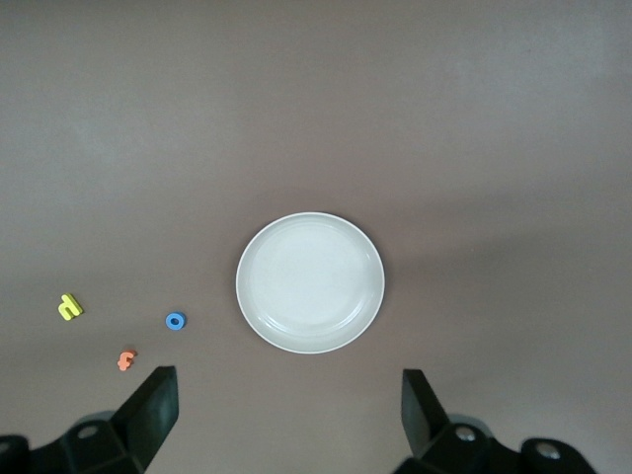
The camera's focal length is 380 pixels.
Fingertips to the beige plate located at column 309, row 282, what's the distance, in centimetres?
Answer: 36.7
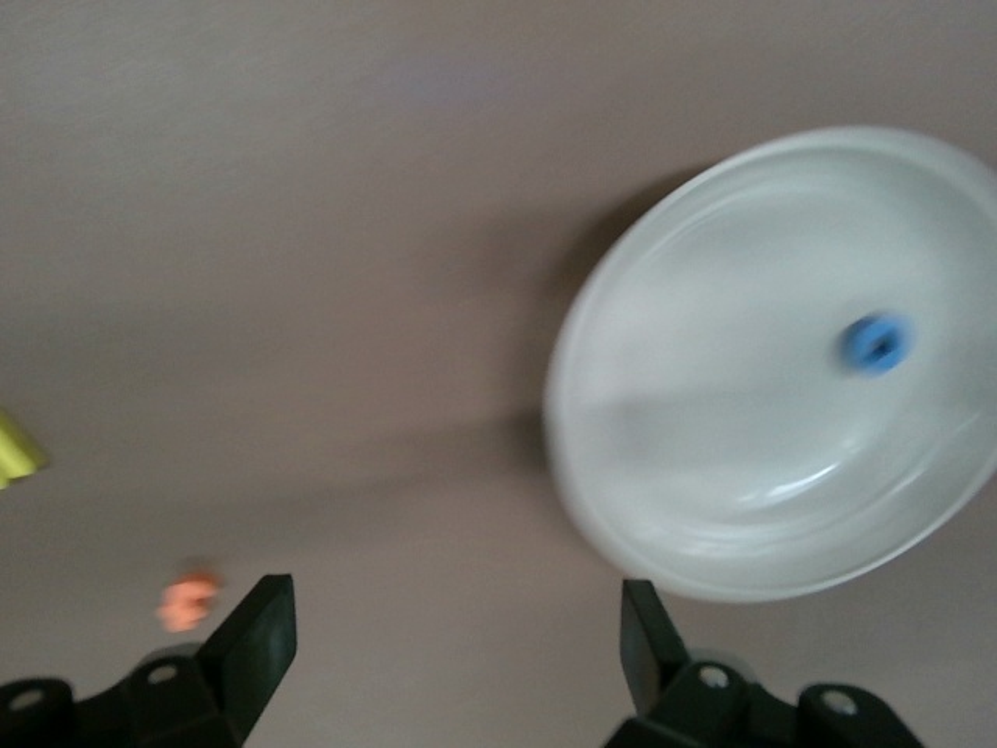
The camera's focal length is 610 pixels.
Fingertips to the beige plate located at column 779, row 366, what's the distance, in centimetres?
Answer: 17.3
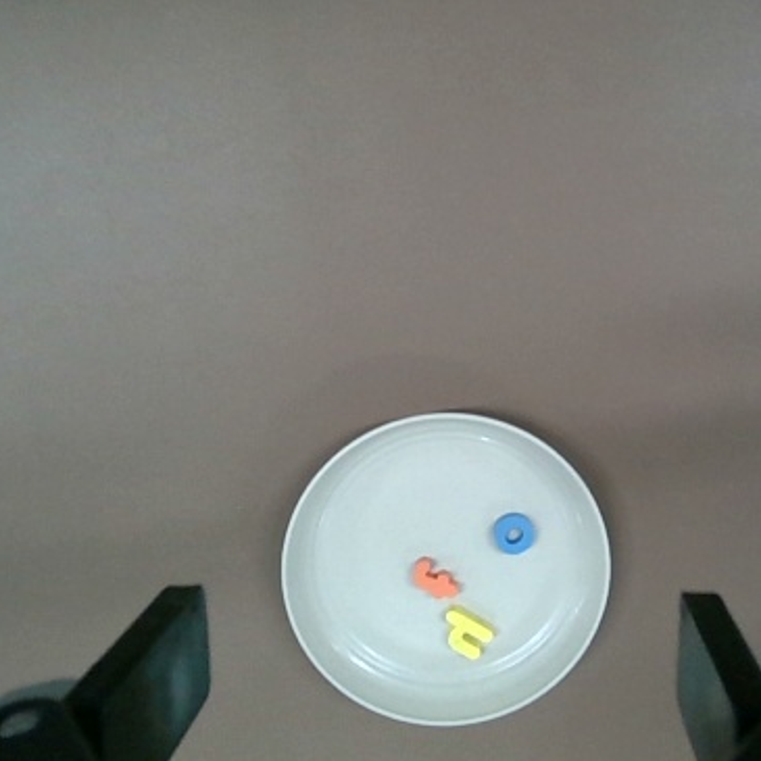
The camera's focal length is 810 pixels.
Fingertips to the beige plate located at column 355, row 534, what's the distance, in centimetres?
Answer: 35.5
